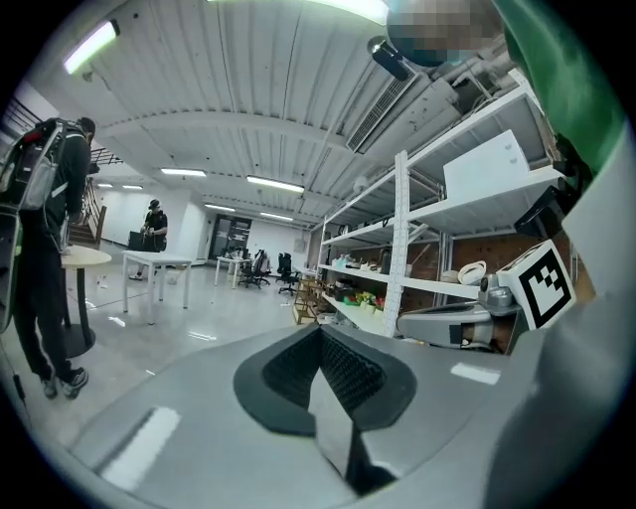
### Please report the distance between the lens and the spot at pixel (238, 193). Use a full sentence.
The distance between the lens and the spot at pixel (238, 193) is 4.346 m.

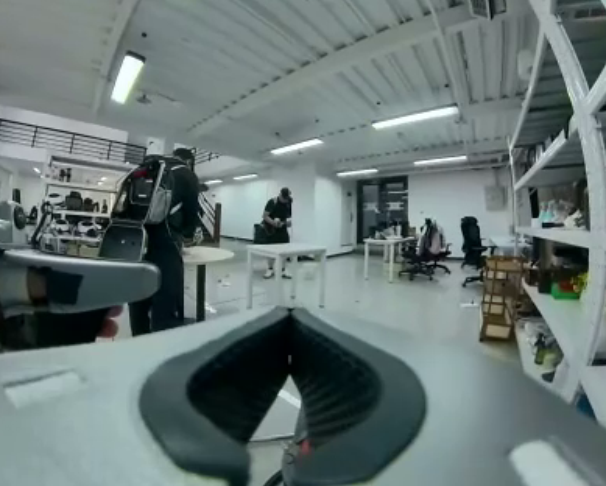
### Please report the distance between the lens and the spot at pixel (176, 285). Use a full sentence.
The distance between the lens and the spot at pixel (176, 285) is 1.384 m.

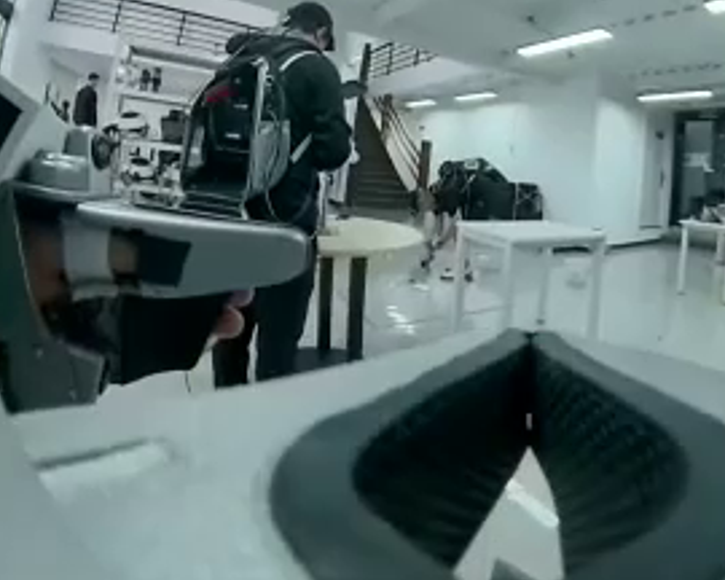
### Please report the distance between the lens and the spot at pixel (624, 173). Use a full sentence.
The distance between the lens and the spot at pixel (624, 173) is 4.389 m.

